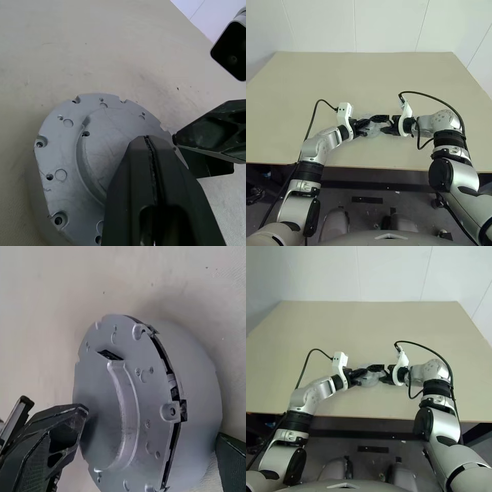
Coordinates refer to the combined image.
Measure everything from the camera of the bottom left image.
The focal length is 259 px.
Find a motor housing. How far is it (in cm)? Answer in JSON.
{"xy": [194, 408], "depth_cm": 9.0}
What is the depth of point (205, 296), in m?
0.112
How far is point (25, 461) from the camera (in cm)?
7.5
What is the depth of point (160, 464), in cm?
9.0
